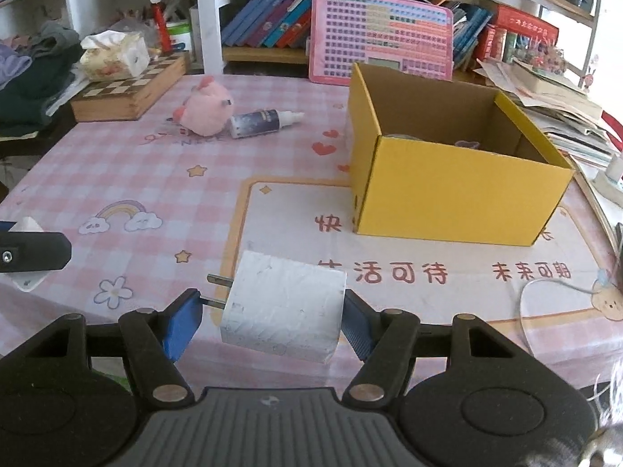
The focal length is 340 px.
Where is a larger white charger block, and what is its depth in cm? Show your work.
Pixel: (285, 307)
Opposite edges: (229, 295), (340, 319)
Size in pixels = √((340 - 229)² + (319 - 295)²) = 114 px
Real size ≈ 4.5 cm
Distance = focal length · real size / size in pixels = 340 · 4.5 / 114 = 13.4 cm
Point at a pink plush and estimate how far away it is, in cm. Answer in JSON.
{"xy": [207, 109], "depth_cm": 44.6}
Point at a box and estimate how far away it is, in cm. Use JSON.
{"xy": [429, 188], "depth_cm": 28.6}
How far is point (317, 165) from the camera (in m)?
0.43
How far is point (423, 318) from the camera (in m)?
0.27
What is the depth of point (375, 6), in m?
0.58
